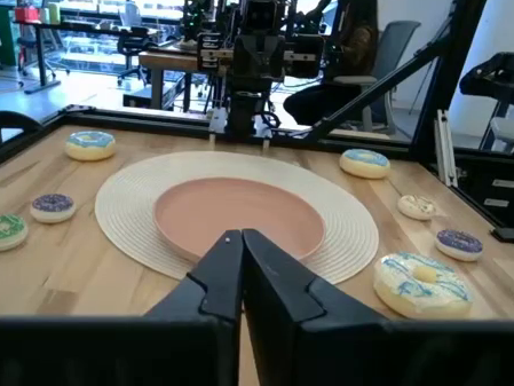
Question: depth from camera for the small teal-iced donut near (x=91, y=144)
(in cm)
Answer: 60.0

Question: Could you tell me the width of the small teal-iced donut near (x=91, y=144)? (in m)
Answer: 0.075

